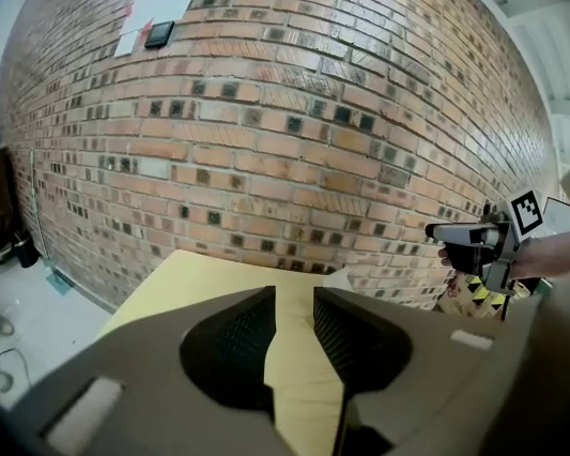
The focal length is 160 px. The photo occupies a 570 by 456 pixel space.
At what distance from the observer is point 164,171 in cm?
40.8

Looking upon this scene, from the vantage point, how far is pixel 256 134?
0.376m

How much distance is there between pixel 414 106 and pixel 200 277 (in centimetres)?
82.7

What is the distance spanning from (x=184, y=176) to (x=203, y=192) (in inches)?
3.00

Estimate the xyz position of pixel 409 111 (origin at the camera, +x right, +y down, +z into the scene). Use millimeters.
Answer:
(377, -346, 337)

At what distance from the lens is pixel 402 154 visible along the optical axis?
1.301ft

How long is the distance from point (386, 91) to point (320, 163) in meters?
0.300

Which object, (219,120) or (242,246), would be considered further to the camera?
(242,246)

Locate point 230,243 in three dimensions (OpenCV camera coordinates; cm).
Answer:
(-17.7, 5.2, 51.2)

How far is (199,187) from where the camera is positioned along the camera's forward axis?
43.4 centimetres

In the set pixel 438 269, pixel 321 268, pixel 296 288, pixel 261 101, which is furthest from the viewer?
pixel 438 269

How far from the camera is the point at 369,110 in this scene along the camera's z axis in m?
0.345

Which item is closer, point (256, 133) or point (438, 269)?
point (256, 133)

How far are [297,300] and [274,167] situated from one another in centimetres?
37.2

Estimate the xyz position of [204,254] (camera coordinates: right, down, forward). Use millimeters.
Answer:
(-276, 93, 529)

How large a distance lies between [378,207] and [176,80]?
717 mm

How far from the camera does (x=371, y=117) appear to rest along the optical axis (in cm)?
35.3

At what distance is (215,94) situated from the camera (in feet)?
1.066

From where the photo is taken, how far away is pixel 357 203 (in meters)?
0.463

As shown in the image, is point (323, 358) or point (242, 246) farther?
point (242, 246)

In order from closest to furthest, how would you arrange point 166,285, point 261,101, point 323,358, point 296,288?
point 323,358
point 261,101
point 166,285
point 296,288

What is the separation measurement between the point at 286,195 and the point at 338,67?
1.273ft

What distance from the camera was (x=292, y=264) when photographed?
0.553 meters
